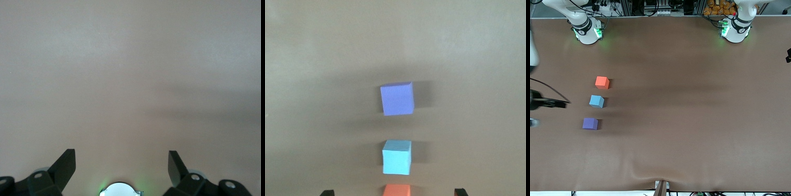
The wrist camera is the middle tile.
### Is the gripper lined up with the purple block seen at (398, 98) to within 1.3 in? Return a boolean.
False

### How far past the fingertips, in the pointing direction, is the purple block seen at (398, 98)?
Still 25.7 cm.

